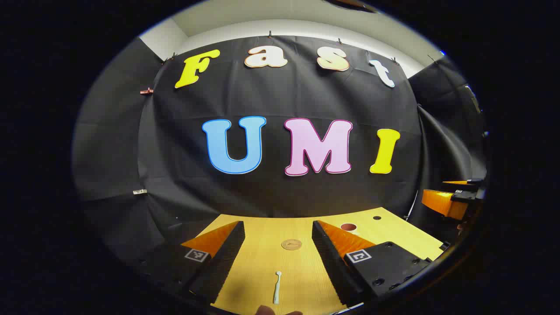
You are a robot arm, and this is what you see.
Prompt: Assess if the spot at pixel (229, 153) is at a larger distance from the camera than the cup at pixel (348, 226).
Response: yes

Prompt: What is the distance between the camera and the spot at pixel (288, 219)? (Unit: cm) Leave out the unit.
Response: 78.1

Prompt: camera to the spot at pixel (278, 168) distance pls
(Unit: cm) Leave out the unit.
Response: 69.7

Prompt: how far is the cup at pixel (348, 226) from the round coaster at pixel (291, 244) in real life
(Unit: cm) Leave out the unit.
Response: 27.1

